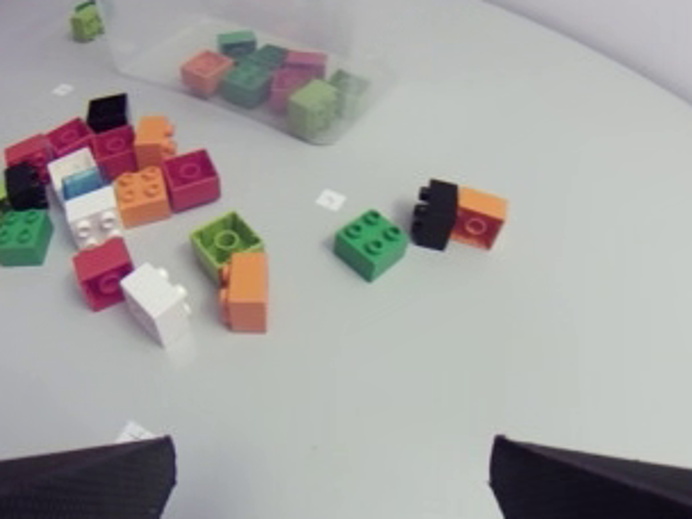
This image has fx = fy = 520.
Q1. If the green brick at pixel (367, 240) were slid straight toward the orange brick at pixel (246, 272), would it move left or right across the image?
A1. left

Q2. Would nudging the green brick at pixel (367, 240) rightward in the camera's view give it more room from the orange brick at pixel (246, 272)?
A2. yes

